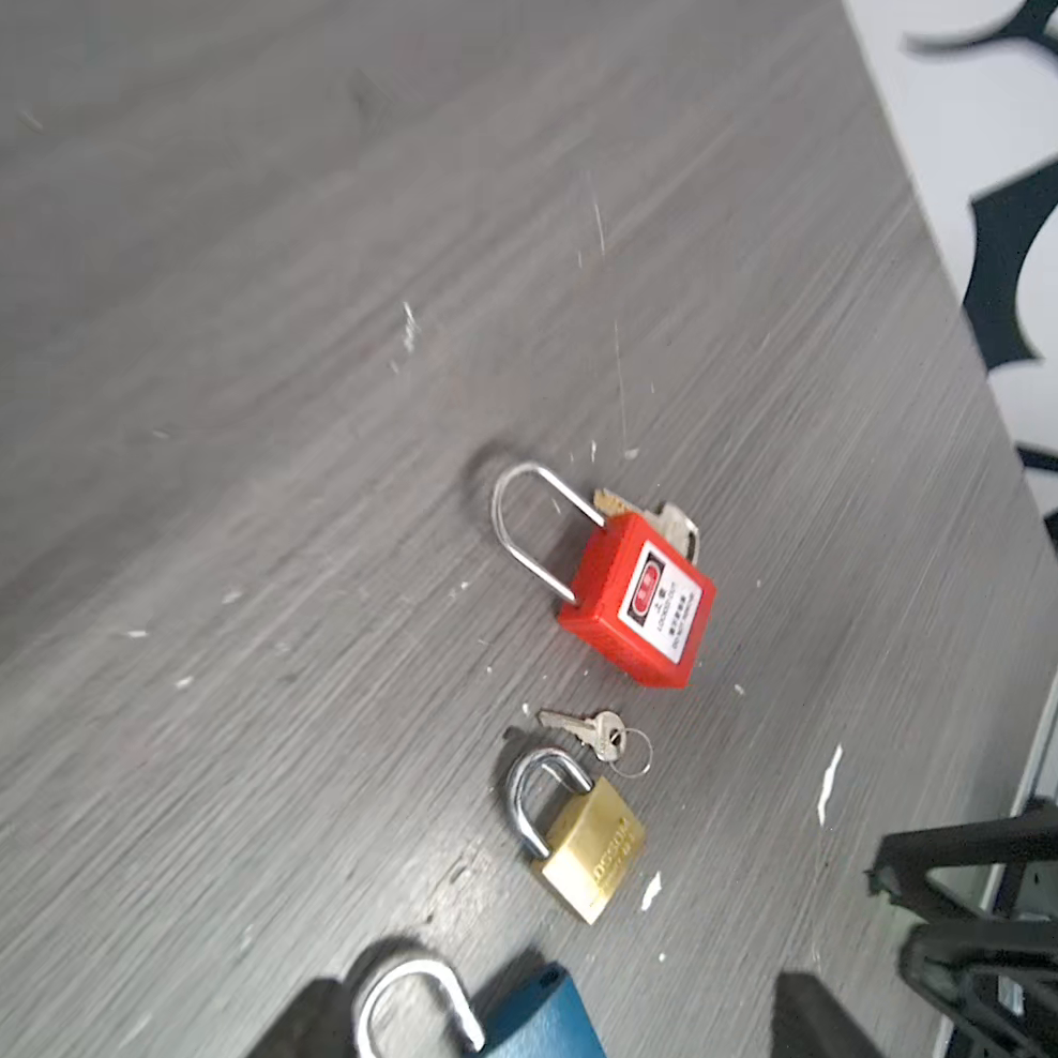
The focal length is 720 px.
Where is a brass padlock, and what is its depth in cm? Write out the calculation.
Pixel: (590, 848)
Opposite edges: (514, 765), (622, 878)
Span in the image = sqrt((622 - 514)**2 + (878 - 765)**2) = 156 px
Physical span ~ 5.1 cm
Distance = focal length * physical span / span in the image = 720 * 5.1 / 156 = 23.5 cm
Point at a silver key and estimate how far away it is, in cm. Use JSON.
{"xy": [598, 732], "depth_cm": 24.0}
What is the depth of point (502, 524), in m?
0.225
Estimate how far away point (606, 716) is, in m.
0.243
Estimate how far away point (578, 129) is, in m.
0.254
